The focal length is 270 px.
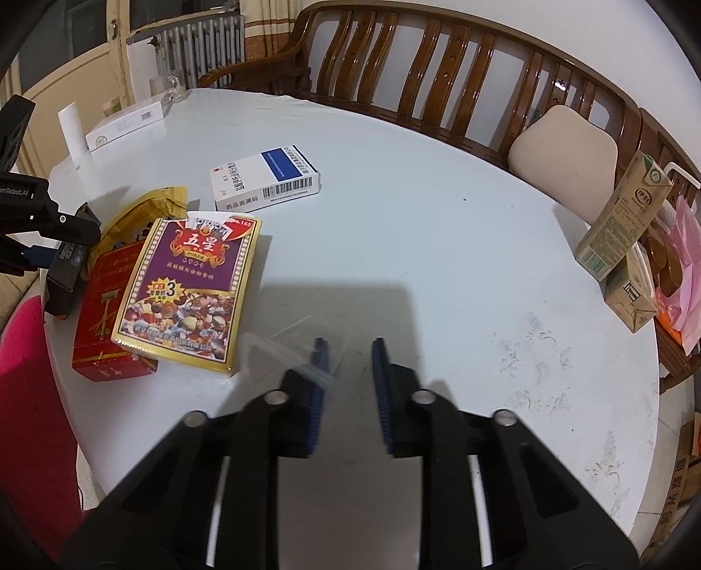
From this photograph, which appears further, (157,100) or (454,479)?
(157,100)

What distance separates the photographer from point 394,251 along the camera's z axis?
18.1 cm

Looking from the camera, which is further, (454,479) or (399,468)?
(399,468)

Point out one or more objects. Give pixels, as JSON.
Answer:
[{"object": "clear plastic film", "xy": [285, 350]}]

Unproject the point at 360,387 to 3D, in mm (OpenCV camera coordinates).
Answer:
(5, 51, 124)

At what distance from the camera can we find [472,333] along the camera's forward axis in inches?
5.74

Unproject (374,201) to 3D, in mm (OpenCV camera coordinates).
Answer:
(19, -66, 214)

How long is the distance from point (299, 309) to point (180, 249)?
0.238 ft

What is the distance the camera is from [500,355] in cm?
13.7

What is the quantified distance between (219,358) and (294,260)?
82 mm

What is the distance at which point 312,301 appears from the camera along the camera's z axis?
0.152m

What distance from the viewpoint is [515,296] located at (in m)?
0.165

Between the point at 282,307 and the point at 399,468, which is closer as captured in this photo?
the point at 399,468

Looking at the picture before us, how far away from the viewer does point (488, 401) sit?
121mm

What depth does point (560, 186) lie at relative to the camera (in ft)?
2.137

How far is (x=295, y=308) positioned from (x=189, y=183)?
186 mm

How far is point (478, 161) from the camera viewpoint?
29.5cm

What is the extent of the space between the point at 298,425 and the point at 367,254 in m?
0.127
